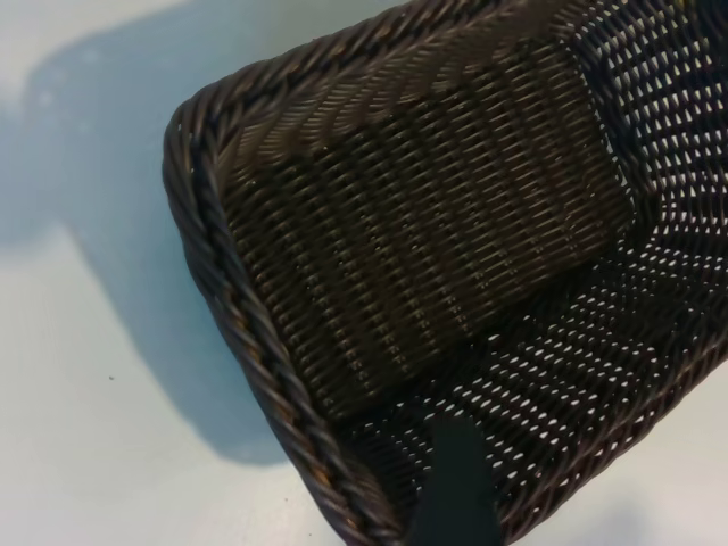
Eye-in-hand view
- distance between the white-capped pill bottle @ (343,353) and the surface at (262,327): not in the image
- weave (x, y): (375,228)
